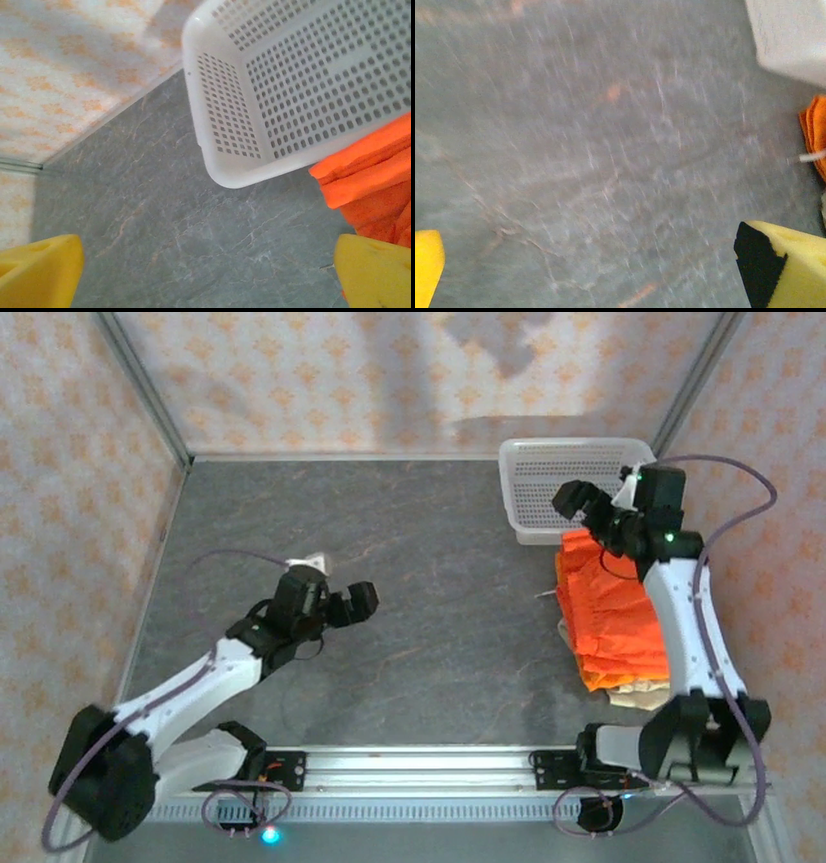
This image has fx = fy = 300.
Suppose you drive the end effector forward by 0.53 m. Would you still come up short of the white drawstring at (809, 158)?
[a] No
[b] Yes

[a]

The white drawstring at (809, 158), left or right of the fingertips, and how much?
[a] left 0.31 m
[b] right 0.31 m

[b]

